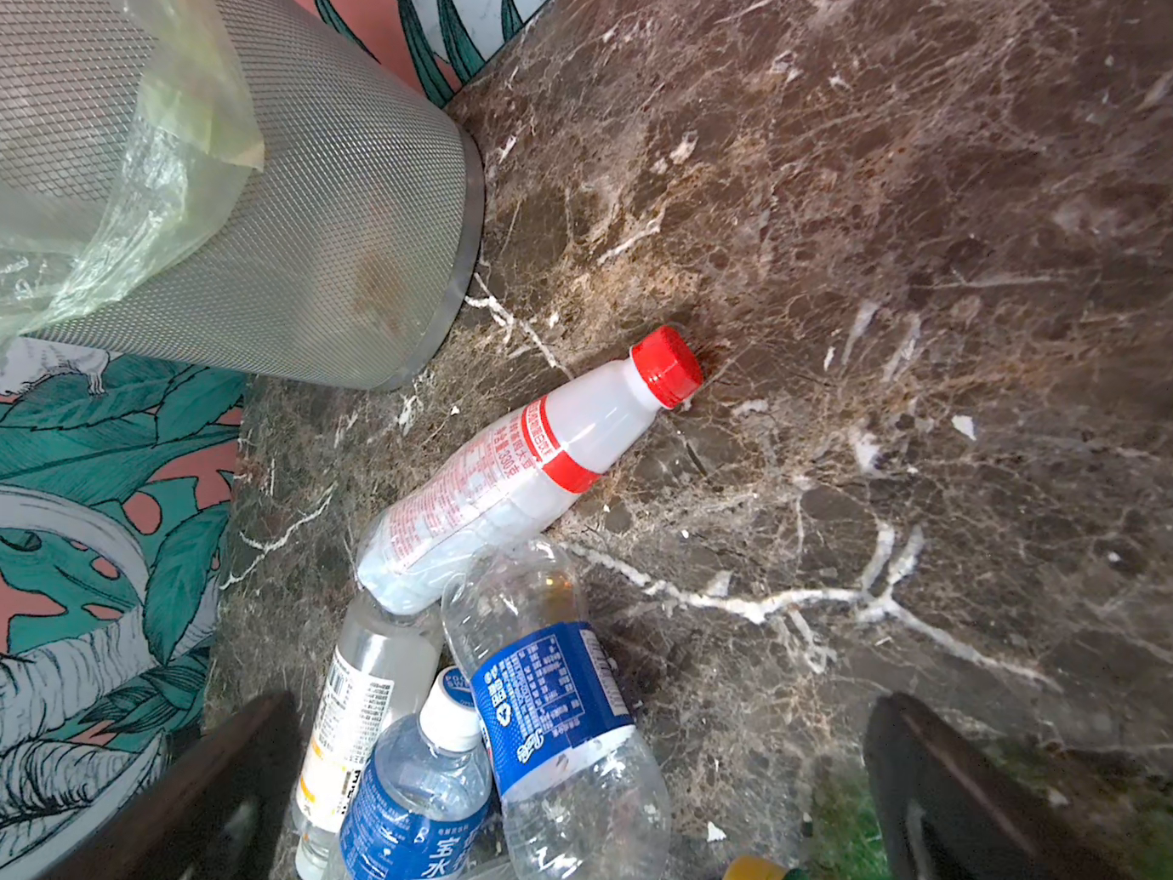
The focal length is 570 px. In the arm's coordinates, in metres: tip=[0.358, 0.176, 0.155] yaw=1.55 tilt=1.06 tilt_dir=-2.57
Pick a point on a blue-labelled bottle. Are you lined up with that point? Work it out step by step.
Blue-labelled bottle: pixel (577, 771)
Going straight down, the gripper lands at: (872, 669)
Error right in the image: about -0.088 m
Error up in the image: about -0.032 m
Image right, in the arm's axes = (cos(yaw), sin(yaw)) = (cos(1.55), sin(1.55)) = (0.021, 1.000)
Image up, in the arm's axes = (-sin(yaw), cos(yaw)) = (-1.000, 0.021)
Move = error right * image right + error up * image up = -0.088 * (0.021, 1.000) + (-0.032) * (-1.000, 0.021) = (0.030, -0.089) m
New position = tip + move = (0.358, 0.176) + (0.030, -0.089) = (0.388, 0.087) m
Length of the move = sqrt(0.030^2 + (-0.089)^2) = 0.094 m
Lined up (within 0.02 m)? 0.094 >= 0.02, so no
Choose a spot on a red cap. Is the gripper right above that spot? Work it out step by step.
Red cap: pixel (667, 363)
Going straight down, the gripper lands at: (872, 669)
Error right in the image: about -0.050 m
Error up in the image: about 0.107 m
Image right, in the arm's axes = (cos(yaw), sin(yaw)) = (cos(1.55), sin(1.55)) = (0.021, 1.000)
Image up, in the arm's axes = (-sin(yaw), cos(yaw)) = (-1.000, 0.021)
Move = error right * image right + error up * image up = -0.050 * (0.021, 1.000) + 0.107 * (-1.000, 0.021) = (-0.108, -0.048) m
New position = tip + move = (0.358, 0.176) + (-0.108, -0.048) = (0.250, 0.128) m
Length of the move = sqrt((-0.108)^2 + (-0.048)^2) = 0.118 m
Lined up (within 0.02 m)? 0.118 >= 0.02, so no
